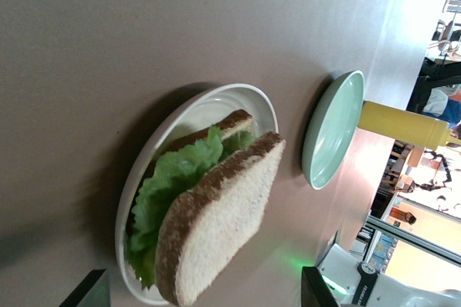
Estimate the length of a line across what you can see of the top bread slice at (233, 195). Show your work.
Physical size ≈ 13.5 cm
Edges: (156, 283), (283, 139)
Apparent size = √((283 − 156)² + (283 − 139)²) = 192 px
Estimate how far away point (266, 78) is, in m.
0.34
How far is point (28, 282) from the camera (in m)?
0.19
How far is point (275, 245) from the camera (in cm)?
54.8
